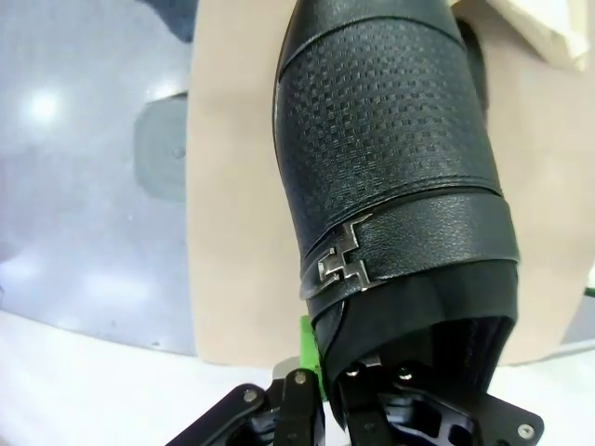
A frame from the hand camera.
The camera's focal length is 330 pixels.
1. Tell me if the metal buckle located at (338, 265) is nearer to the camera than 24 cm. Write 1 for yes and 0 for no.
1
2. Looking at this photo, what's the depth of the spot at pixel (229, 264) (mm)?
Around 377 mm.
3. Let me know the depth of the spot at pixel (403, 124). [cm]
It's 10.2 cm away.
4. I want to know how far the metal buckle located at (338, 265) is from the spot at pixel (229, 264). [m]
roughly 0.291 m
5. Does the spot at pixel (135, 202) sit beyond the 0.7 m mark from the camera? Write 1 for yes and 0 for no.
1
